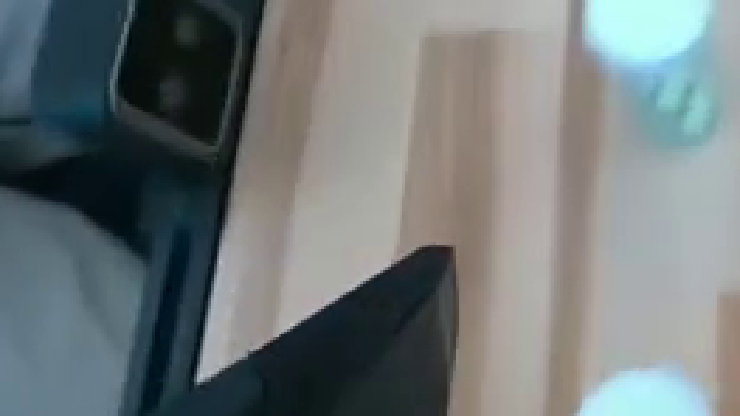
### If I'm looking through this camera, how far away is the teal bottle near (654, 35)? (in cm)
About 17.5 centimeters from the camera.

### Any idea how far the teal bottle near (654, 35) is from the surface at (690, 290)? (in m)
Roughly 0.074 meters.

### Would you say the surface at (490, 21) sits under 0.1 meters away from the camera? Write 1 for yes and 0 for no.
0

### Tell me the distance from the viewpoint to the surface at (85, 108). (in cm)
Estimated at 24.0 centimeters.

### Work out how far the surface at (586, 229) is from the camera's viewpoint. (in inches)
It's roughly 9.2 inches from the lens.

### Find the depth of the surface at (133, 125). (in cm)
It's 24.6 centimeters away.

